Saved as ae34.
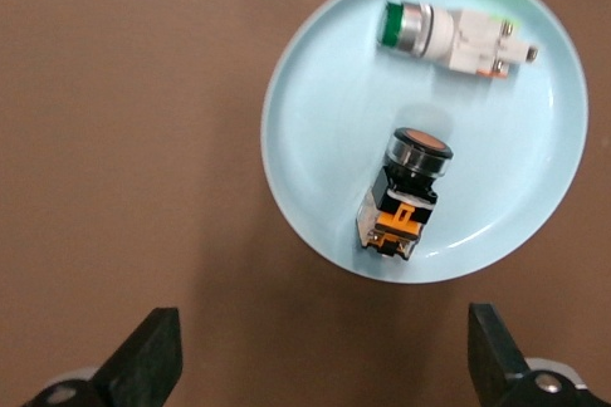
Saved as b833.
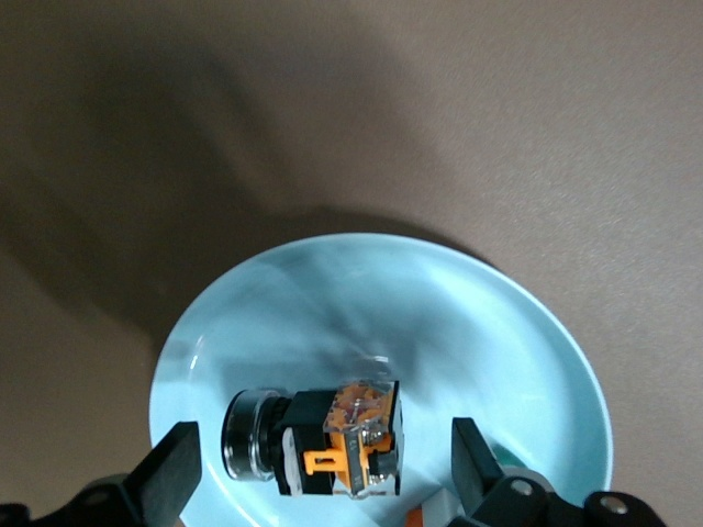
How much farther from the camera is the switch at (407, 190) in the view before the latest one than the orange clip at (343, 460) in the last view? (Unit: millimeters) 115 mm.
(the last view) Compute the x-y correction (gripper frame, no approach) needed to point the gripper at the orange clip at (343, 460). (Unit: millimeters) 6 mm right, 2 mm down.
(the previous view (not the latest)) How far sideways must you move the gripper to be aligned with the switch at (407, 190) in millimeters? 36 mm right.
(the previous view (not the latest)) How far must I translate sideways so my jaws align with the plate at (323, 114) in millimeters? 9 mm left.
